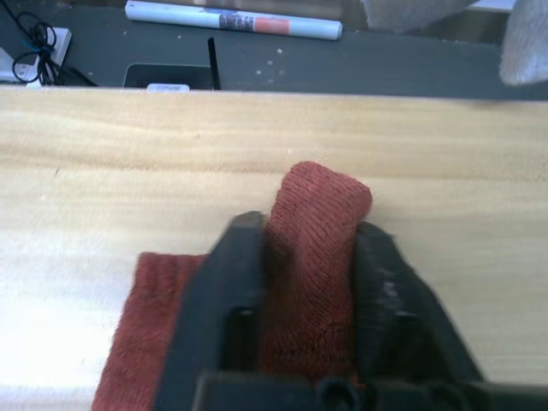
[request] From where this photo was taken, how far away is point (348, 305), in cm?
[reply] Around 8.1 centimetres
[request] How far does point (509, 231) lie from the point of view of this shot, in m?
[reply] Around 0.116 metres
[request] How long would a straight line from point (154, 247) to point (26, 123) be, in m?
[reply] Around 0.072 metres
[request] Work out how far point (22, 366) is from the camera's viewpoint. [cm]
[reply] Around 9.2 centimetres
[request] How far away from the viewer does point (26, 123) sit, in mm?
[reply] Around 124 millimetres
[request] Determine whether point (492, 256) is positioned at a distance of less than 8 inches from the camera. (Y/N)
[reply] Y
